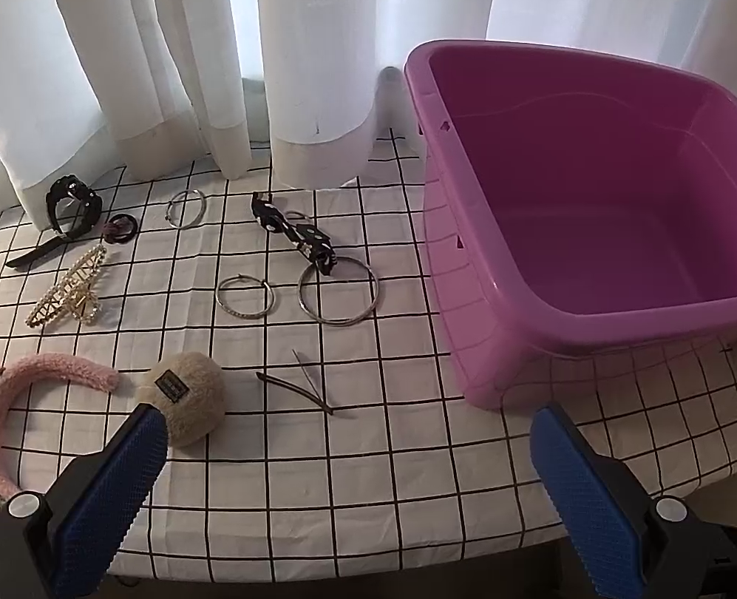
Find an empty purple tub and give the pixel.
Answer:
(634, 226)

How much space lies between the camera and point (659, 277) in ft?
1.362

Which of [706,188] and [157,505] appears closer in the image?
[157,505]

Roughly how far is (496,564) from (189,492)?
35.82 inches

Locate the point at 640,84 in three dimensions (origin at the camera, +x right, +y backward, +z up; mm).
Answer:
(251, -327, 194)

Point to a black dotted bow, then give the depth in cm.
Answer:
(290, 232), 40.9 cm

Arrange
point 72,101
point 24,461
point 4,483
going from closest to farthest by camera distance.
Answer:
1. point 4,483
2. point 24,461
3. point 72,101

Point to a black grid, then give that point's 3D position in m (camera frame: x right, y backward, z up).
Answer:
(406, 455), at (0.030, -0.330, -0.118)

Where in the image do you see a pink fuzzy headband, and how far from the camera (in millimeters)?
[50, 373], 333 millimeters

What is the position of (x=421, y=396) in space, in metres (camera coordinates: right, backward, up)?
(0.043, -0.355, -0.077)

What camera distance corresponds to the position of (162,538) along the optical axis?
0.932ft

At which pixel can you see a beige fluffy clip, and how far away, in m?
(192,395), 0.306 m

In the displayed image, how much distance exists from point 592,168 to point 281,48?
1.033 feet

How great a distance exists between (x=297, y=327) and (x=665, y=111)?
0.412 m

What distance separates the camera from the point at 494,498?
31.3cm

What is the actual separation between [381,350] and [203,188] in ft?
0.856

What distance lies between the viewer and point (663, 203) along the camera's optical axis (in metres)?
0.436

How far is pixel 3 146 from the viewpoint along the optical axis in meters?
0.324

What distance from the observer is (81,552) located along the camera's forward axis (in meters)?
0.063

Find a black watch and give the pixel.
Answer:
(70, 206)

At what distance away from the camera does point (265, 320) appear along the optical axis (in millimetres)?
384

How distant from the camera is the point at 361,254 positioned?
42.2cm

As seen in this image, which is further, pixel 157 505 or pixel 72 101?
pixel 72 101
